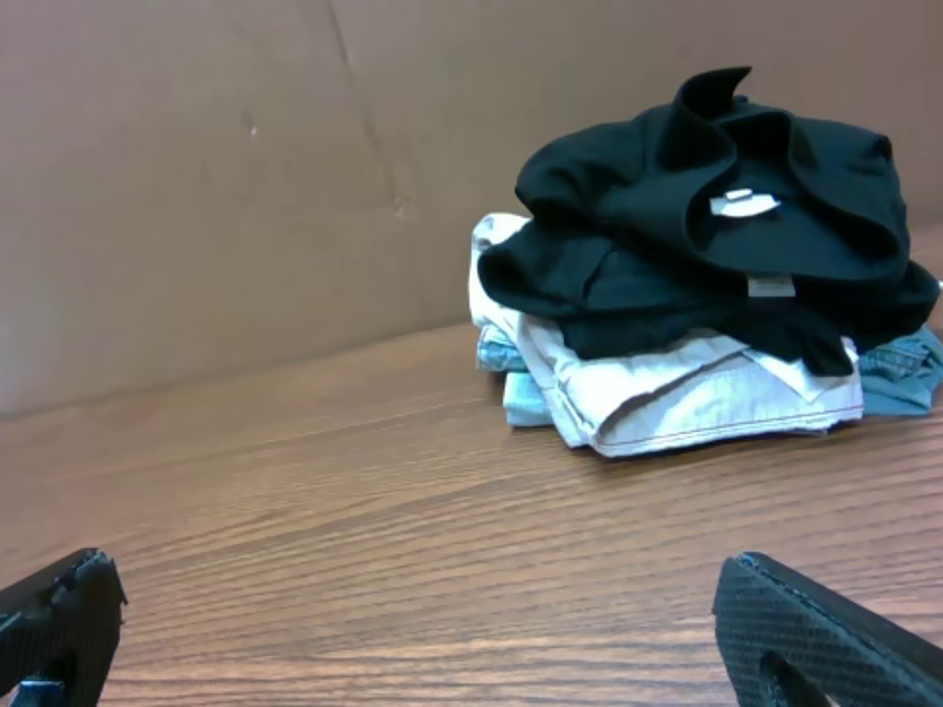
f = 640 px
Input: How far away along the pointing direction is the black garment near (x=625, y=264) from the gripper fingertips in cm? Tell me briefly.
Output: About 28 cm along the axis.
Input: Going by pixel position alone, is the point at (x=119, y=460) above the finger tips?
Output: Yes.
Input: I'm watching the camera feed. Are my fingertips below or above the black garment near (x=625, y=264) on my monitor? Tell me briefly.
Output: The fingertips appear below the black garment near (x=625, y=264) in the image.
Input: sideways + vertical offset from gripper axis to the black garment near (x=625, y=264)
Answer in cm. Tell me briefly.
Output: Move 12 cm right and 4 cm down.
